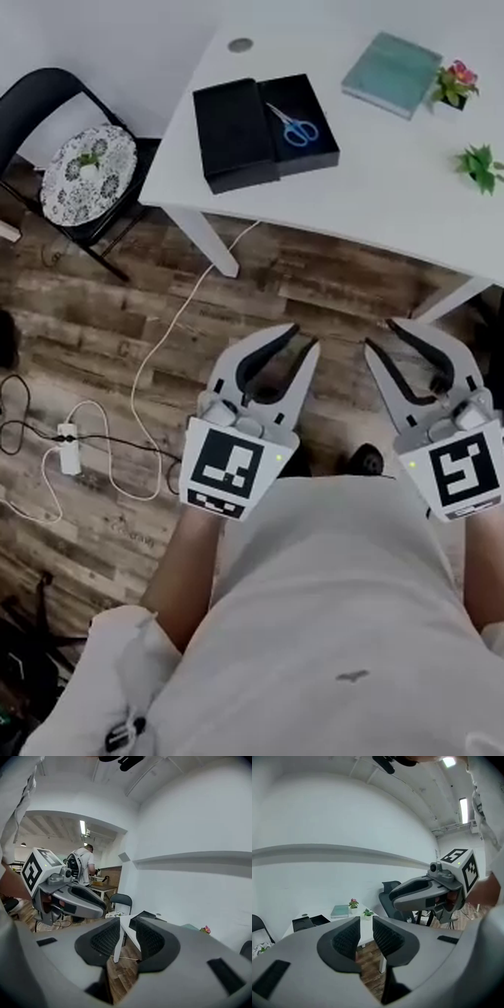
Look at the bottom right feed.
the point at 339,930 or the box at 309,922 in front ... the point at 339,930
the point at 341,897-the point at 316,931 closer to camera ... the point at 316,931
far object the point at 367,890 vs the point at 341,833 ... the point at 367,890
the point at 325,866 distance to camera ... 69.3 centimeters
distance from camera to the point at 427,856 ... 206.6 centimeters
